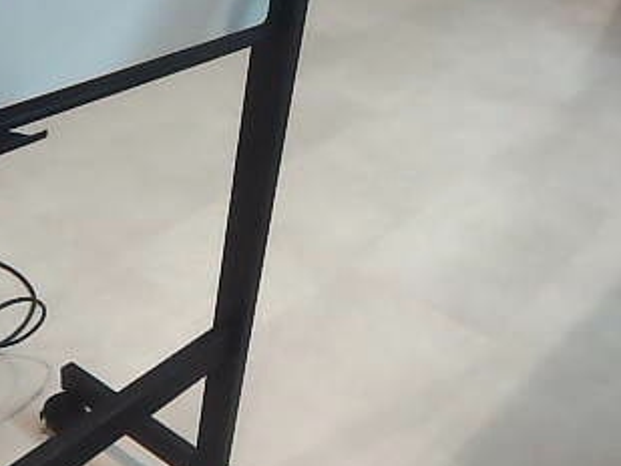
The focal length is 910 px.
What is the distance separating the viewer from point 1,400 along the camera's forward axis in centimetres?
129.7

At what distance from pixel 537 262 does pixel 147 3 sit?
1.318 meters

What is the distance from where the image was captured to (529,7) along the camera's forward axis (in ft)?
10.109

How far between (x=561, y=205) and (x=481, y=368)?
633mm

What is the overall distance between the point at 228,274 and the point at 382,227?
922 mm

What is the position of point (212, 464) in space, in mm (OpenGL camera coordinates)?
(-123, -290, -1113)

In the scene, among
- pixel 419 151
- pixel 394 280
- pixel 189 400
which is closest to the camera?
pixel 189 400

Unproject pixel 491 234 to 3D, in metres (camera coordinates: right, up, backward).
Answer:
(0.367, -0.004, -1.892)

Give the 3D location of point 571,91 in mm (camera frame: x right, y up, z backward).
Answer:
(701, 375, -2570)

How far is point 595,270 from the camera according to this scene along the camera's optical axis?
184.0 cm

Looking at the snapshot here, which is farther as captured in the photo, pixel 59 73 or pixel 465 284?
pixel 465 284

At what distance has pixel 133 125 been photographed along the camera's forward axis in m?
2.061

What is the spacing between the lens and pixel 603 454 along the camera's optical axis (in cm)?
140.0

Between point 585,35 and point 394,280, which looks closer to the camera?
point 394,280

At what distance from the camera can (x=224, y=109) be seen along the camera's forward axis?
7.193 feet

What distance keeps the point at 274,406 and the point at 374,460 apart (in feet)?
0.575

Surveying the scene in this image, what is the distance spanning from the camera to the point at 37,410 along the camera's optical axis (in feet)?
4.240

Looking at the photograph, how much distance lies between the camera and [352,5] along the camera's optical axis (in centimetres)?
290.0

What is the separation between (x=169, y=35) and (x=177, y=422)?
0.768 m

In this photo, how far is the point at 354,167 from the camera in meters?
2.049

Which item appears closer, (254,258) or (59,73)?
(59,73)

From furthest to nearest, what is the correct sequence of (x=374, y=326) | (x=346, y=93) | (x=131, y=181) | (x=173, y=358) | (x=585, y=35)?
1. (x=585, y=35)
2. (x=346, y=93)
3. (x=131, y=181)
4. (x=374, y=326)
5. (x=173, y=358)

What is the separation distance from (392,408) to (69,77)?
922mm
